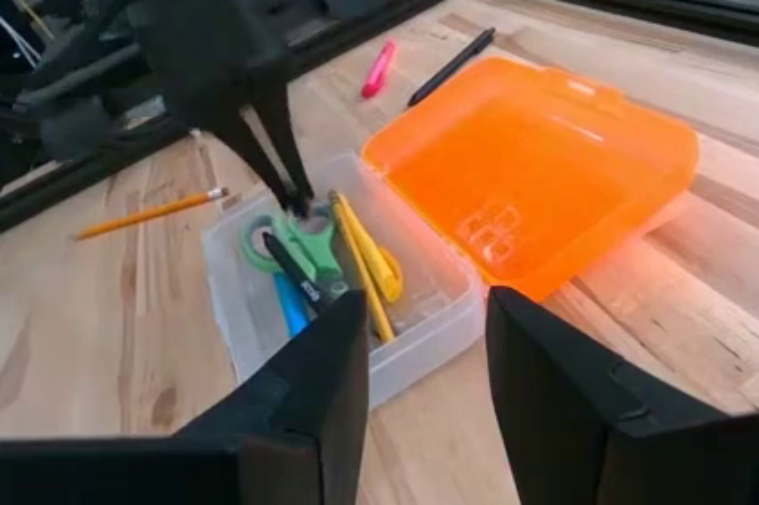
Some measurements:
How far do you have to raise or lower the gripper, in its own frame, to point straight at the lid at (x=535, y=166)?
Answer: down by 5.3 cm
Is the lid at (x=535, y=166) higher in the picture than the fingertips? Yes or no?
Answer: yes
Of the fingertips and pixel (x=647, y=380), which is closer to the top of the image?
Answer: the fingertips
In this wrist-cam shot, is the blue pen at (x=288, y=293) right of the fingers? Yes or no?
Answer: no
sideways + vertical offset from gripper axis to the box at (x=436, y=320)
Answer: right by 2.1 cm, down by 9.1 cm
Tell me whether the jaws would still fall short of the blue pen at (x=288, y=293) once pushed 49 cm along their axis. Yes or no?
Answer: no
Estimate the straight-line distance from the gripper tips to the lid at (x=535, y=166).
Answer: 30.2 cm
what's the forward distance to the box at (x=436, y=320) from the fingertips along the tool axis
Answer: 14.6 cm
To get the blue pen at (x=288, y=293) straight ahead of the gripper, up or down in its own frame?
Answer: down
